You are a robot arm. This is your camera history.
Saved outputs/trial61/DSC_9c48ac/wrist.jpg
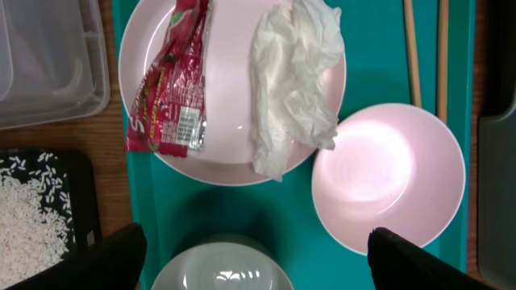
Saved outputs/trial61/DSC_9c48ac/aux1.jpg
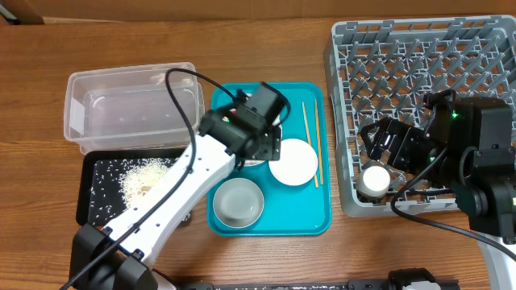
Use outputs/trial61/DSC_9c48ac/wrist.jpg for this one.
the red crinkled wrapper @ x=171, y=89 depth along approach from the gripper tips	5.8 inches
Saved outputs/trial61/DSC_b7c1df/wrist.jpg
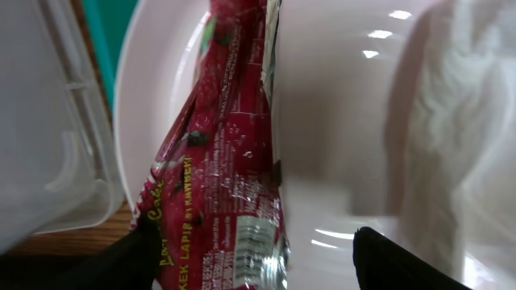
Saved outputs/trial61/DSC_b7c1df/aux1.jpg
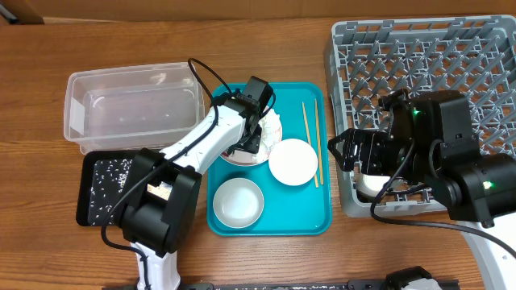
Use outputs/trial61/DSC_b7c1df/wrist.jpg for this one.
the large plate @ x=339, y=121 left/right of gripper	right
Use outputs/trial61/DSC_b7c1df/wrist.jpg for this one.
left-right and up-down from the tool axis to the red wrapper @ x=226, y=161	left: 0.4 inches / up: 1.1 inches
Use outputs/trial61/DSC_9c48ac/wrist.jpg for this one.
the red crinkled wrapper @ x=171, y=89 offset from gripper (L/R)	left: 2.9 inches
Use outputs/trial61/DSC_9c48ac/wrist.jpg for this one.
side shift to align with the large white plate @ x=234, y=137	left: 0.8 inches
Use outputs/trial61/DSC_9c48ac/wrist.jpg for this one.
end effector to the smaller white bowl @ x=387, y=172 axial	5.2 inches
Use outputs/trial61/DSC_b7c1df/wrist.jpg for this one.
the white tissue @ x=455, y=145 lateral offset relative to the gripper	right: 2.1 inches
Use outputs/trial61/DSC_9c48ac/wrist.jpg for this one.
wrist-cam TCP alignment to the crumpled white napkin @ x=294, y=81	right: 1.1 inches / up: 1.1 inches
